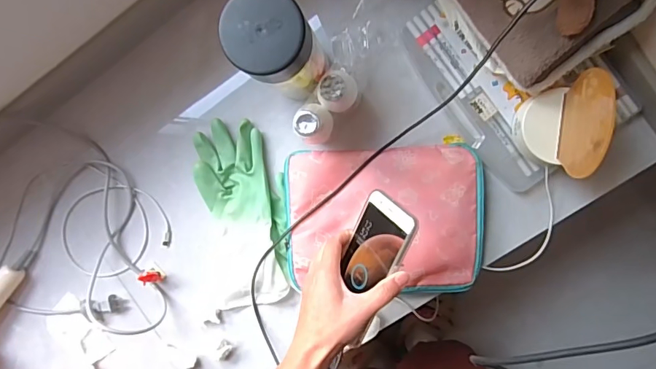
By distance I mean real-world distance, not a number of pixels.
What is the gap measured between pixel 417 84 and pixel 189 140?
0.343 meters

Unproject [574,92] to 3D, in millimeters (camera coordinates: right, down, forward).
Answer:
(295, -109, 538)

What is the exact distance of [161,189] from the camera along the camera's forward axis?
2.280 feet

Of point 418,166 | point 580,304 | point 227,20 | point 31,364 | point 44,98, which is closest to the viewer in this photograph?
point 227,20

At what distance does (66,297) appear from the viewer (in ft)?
2.407

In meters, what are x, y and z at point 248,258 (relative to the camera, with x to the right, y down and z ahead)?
(-0.119, 0.111, 0.677)

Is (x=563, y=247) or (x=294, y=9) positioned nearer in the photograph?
(x=294, y=9)

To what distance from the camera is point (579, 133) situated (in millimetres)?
515

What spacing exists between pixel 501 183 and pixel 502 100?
0.384 feet

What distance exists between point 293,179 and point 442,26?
0.962 feet

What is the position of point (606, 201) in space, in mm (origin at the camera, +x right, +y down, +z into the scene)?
(651, 40, 1054)

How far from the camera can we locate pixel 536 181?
0.626 metres

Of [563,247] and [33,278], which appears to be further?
[563,247]

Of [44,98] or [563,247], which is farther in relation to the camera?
[563,247]

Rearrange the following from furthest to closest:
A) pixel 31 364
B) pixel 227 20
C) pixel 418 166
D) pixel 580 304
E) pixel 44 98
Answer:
pixel 580 304 > pixel 31 364 > pixel 44 98 > pixel 418 166 > pixel 227 20

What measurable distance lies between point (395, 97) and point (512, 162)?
0.615ft

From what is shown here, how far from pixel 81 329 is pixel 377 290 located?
559mm

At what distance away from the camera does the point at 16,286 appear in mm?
724

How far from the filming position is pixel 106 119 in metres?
0.691

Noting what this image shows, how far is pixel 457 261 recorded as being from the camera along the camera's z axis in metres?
0.633

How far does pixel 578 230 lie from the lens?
1102 mm

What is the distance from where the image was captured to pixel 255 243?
26.32 inches

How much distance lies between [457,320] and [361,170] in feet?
2.488
